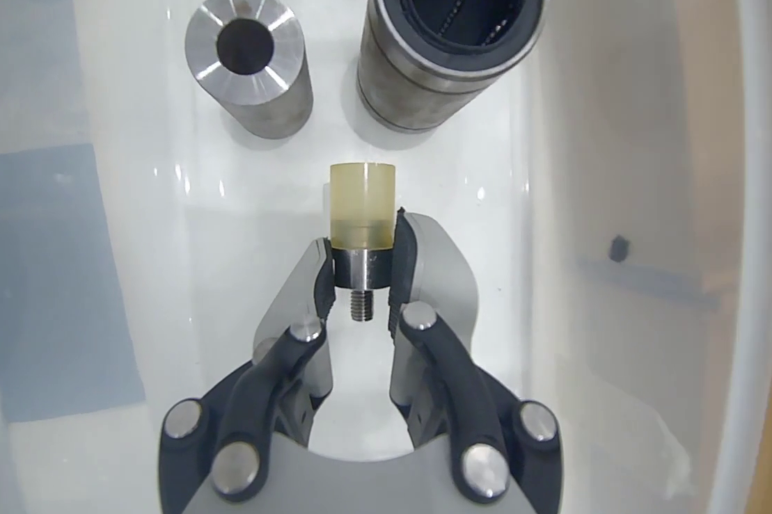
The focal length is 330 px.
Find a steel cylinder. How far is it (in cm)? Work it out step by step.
Position in the image: (246, 70)
Opposite edges: (217, 101), (296, 17)
Apparent span = sqrt((296 - 217)^2 + (101 - 17)^2) = 115 px
True span: about 3.7 cm
Distance = focal length * true span / apparent span = 330 * 3.7 / 115 = 10.6 cm
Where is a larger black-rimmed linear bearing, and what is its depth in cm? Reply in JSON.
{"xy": [454, 12], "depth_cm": 11.9}
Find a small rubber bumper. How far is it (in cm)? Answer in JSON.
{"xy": [363, 204], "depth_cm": 11.6}
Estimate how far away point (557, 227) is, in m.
0.163
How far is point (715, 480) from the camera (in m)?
0.093
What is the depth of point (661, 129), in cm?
10.3
